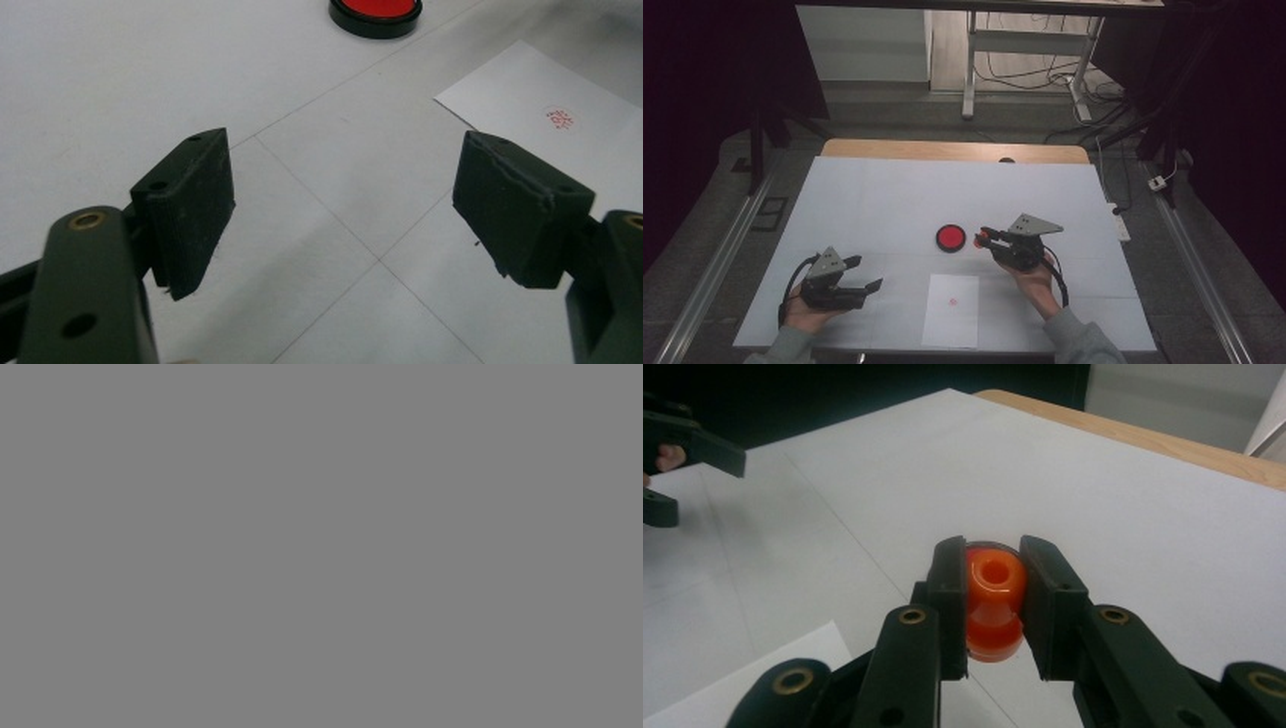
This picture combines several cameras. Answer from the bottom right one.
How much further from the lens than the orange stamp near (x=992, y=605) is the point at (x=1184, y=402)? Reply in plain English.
Compared with the orange stamp near (x=992, y=605), the point at (x=1184, y=402) is farther from the lens by 1234 mm.

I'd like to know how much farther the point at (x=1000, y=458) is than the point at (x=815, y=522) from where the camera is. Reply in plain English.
The point at (x=1000, y=458) is farther from the camera than the point at (x=815, y=522) by 62 mm.

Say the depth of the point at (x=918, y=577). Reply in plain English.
From the lens, the point at (x=918, y=577) is about 232 mm away.

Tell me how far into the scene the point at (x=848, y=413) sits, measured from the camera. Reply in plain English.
The distance between the lens and the point at (x=848, y=413) is 629 mm.

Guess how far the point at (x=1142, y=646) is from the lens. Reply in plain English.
The range from the camera to the point at (x=1142, y=646) is 60 mm.

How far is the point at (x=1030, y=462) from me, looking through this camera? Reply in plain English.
Along the camera's viewing axis, the point at (x=1030, y=462) is 345 mm out.

